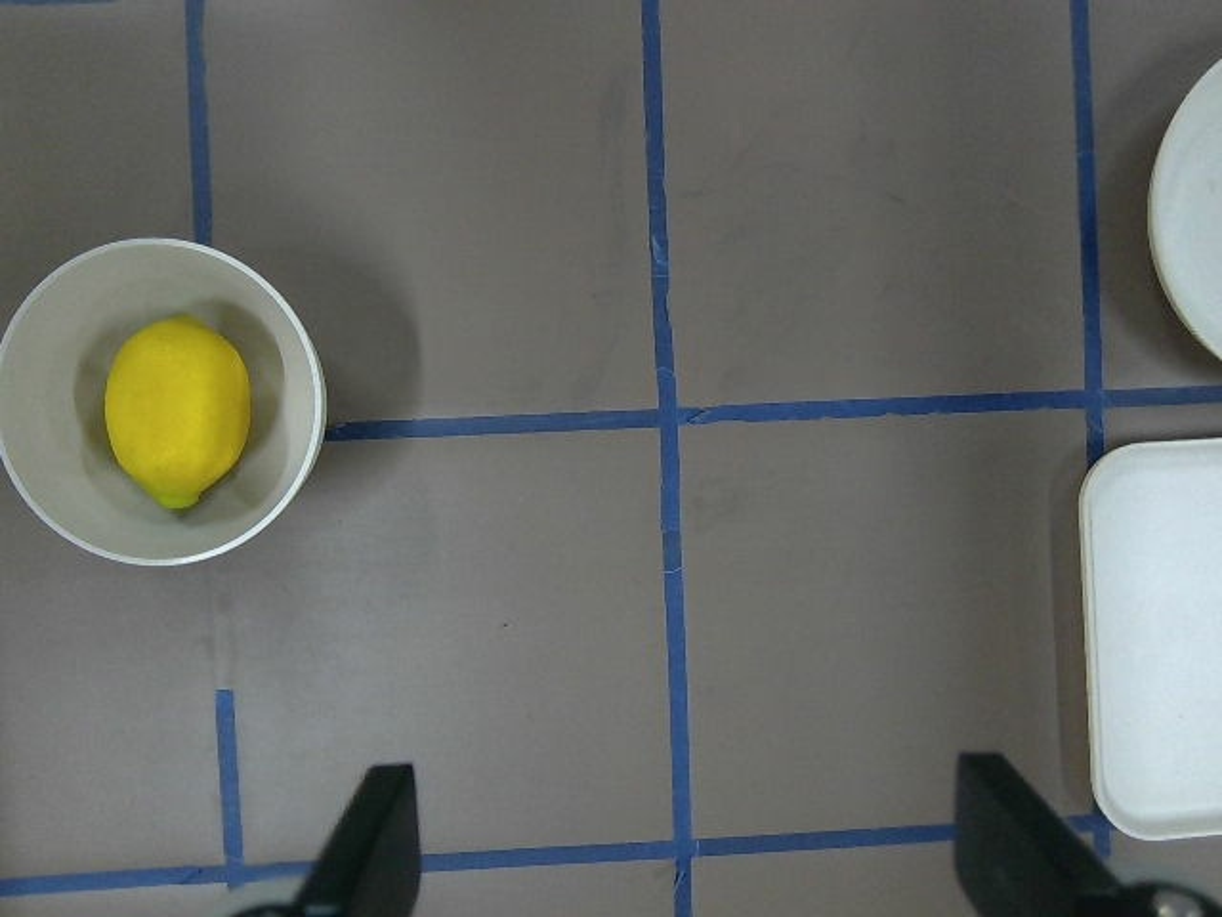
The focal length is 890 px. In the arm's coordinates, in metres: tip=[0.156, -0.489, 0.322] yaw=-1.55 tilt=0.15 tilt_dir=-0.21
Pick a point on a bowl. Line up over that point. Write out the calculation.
Bowl: at (65, 335)
Going straight down, the gripper lands at: (619, 585)
Error right in the picture ≈ -0.267 m
Error up in the picture ≈ 0.132 m
Picture right, in the arm's axes = (cos(yaw), sin(yaw)) = (cos(-1.55), sin(-1.55)) = (0.021, -1.000)
Picture up, in the arm's axes = (-sin(yaw), cos(yaw)) = (1.000, 0.021)
Move = error right · picture right + error up · picture up = -0.267 · (0.021, -1.000) + 0.132 · (1.000, 0.021) = (0.126, 0.270) m
Target = tip + move = (0.156, -0.489) + (0.126, 0.270) = (0.282, -0.219) m
Distance to move = √(0.126² + 0.270²) = 0.298 m
Lined up before moving (within 0.02 m)? 0.298 ≥ 0.02, so no
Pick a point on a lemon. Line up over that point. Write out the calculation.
Lemon: at (176, 383)
Going straight down, the gripper lands at: (619, 585)
Error right in the picture ≈ -0.208 m
Error up in the picture ≈ 0.106 m
Picture right, in the arm's axes = (cos(yaw), sin(yaw)) = (cos(-1.55), sin(-1.55)) = (0.021, -1.000)
Picture up, in the arm's axes = (-sin(yaw), cos(yaw)) = (1.000, 0.021)
Move = error right · picture right + error up · picture up = -0.208 · (0.021, -1.000) + 0.106 · (1.000, 0.021) = (0.102, 0.210) m
Target = tip + move = (0.156, -0.489) + (0.102, 0.210) = (0.258, -0.279) m
Distance to move = √(0.102² + 0.210²) = 0.233 m
Lined up before moving (within 0.02 m)? 0.233 ≥ 0.02, so no
